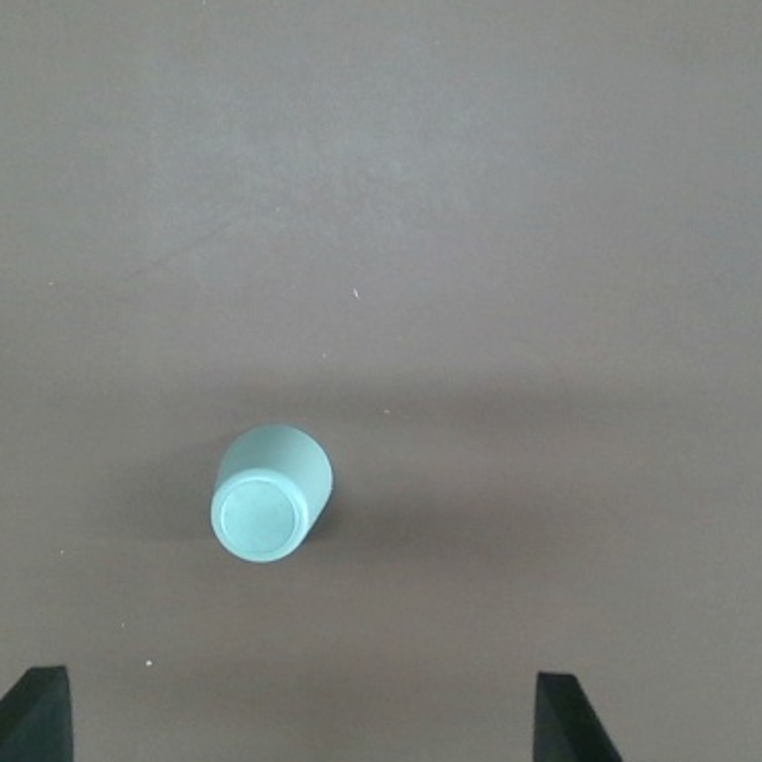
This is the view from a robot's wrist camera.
Distance from the fingertips to the mint cup at (x=273, y=476): 28.5 cm.
